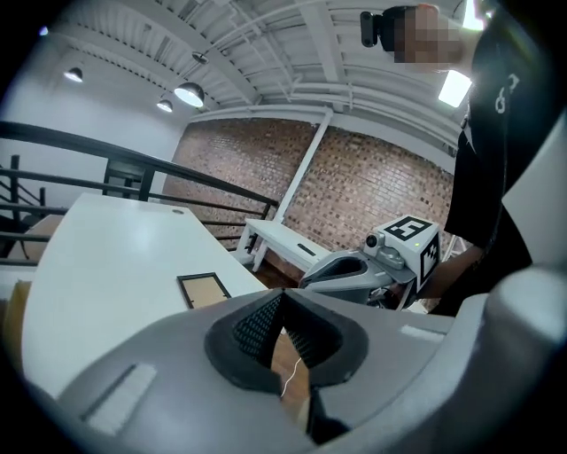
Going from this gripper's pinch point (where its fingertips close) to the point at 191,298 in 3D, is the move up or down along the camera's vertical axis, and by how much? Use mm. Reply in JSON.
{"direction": "down", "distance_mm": 116}

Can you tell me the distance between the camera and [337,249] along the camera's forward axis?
160.4 cm

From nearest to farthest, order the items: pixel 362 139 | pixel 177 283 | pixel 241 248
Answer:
pixel 177 283 < pixel 241 248 < pixel 362 139

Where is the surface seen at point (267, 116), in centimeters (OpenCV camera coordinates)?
(-30.8, -209.5, 216.1)

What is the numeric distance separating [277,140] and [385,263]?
8.016 feet

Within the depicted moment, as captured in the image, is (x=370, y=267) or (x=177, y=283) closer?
(x=370, y=267)

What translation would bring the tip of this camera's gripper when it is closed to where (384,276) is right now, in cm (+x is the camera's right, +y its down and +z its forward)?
(10.4, 0.4, 1.3)

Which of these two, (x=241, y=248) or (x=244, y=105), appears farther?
(x=244, y=105)

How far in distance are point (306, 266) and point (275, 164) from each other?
1.73 metres

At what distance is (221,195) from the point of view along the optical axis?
2580mm

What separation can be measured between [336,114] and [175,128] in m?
5.56

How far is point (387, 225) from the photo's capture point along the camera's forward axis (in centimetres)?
16.4

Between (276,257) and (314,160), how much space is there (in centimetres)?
152.4

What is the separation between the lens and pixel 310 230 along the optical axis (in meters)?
1.77

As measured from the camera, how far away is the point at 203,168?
9.689 feet

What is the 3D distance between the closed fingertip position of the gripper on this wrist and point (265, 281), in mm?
1778

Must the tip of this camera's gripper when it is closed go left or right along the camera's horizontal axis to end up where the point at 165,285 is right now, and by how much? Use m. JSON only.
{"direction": "left", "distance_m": 0.294}

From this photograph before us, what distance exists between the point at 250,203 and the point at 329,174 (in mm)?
1350

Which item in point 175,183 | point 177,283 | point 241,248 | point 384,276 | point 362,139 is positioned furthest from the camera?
point 175,183

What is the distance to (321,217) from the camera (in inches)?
67.46

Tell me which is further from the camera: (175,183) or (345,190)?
(175,183)

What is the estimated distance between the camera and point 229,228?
8.065 feet

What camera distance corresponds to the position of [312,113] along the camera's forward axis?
5.724ft

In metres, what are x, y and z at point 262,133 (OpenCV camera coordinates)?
(-0.399, -1.718, 2.208)

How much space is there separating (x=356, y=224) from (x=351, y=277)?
1611 mm

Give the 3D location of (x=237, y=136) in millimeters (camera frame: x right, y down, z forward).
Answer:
(-990, -1893, 2491)

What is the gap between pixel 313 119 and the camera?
5.777 feet
